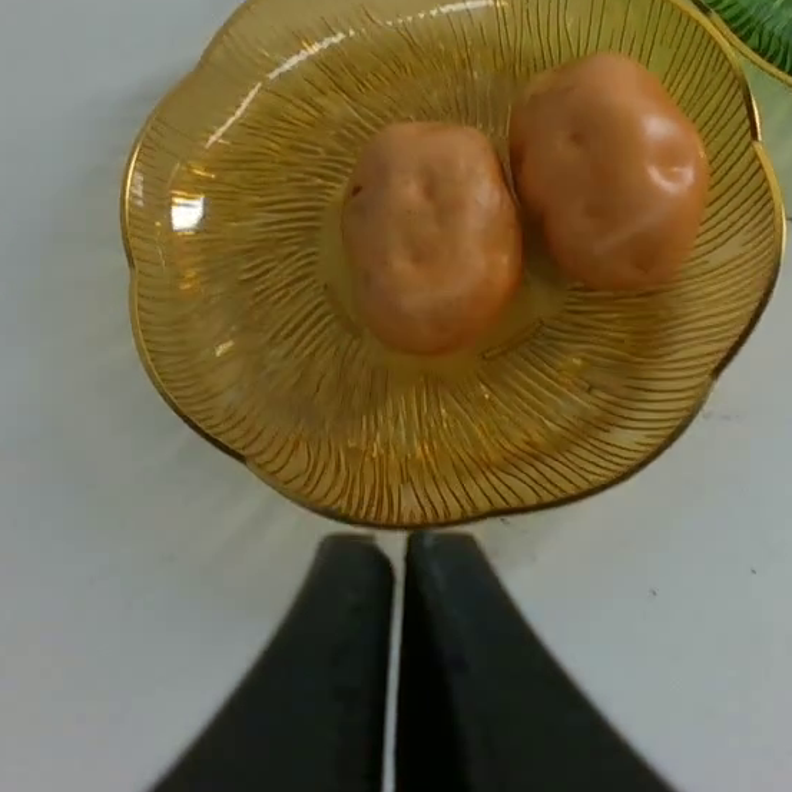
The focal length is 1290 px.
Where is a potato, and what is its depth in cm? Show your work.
Location: (430, 235)
Edge pixels: (413, 122), (451, 349)
Apparent size = sqrt((451 - 413)**2 + (349 - 122)**2) = 230 px
Actual size ~ 8.5 cm
Depth = focal length * actual size / apparent size = 1290 * 8.5 / 230 = 47.7 cm
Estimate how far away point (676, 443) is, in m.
0.483
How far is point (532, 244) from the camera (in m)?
0.507
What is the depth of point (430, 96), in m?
0.537
